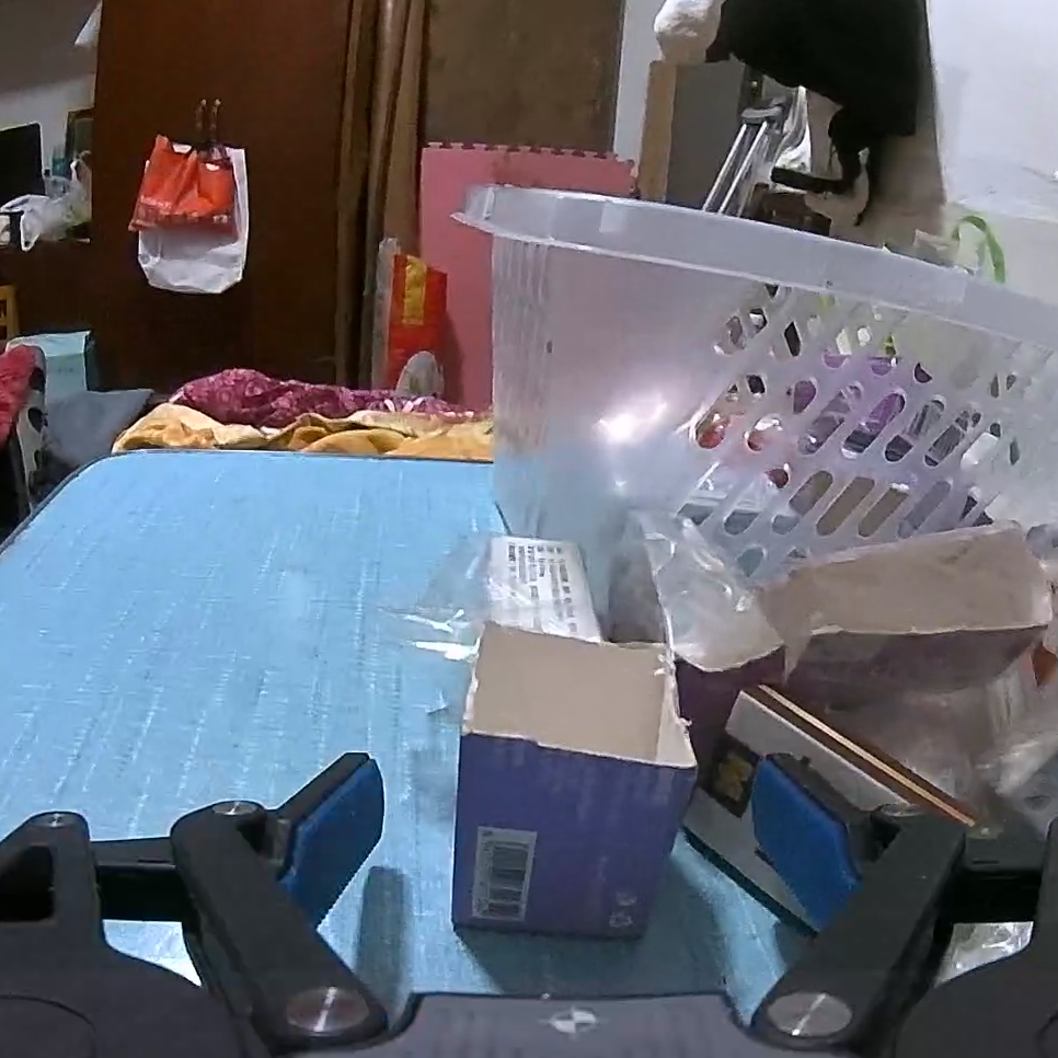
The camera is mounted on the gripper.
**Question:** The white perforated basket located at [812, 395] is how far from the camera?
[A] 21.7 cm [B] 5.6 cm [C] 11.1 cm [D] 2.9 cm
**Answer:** [A]

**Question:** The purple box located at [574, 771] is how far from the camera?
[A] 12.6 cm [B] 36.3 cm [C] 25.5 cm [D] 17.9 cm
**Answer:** [A]

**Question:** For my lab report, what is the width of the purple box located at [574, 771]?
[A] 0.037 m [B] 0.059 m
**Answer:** [A]

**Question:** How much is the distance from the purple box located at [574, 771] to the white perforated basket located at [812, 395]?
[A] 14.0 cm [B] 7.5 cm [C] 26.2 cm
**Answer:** [A]

